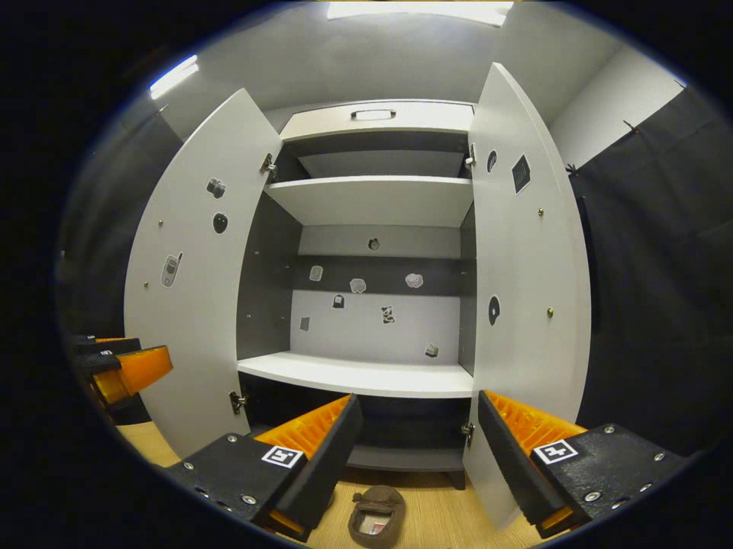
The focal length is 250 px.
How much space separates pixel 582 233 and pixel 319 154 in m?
0.69

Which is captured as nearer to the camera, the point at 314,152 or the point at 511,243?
the point at 511,243

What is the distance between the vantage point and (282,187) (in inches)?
21.15

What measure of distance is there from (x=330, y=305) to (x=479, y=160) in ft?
1.94

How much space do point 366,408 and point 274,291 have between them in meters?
0.47

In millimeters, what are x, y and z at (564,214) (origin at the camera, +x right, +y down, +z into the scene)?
(146, -54, 134)

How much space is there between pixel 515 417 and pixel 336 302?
2.175ft

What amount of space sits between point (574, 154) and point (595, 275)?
1.33m

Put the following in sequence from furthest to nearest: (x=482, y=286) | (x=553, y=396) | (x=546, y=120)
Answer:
(x=546, y=120) → (x=482, y=286) → (x=553, y=396)

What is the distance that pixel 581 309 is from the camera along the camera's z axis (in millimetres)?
115

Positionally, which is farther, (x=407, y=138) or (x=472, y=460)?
(x=407, y=138)

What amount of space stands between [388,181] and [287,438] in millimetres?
527

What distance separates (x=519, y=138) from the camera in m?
0.20

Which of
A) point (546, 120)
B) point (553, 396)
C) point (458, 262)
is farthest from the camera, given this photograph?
point (546, 120)

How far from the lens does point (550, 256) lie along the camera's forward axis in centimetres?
15.8

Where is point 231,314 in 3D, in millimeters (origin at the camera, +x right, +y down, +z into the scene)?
(-288, 90, 450)

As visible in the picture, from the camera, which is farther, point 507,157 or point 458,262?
point 458,262

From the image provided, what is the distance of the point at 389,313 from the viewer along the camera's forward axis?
697 mm

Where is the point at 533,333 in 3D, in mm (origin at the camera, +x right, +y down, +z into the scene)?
(148, 62, 177)

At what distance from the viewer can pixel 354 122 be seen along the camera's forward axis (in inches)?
19.65

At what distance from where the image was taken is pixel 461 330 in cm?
60.7

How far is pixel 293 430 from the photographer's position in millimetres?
98

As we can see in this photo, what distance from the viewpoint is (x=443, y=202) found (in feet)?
1.85
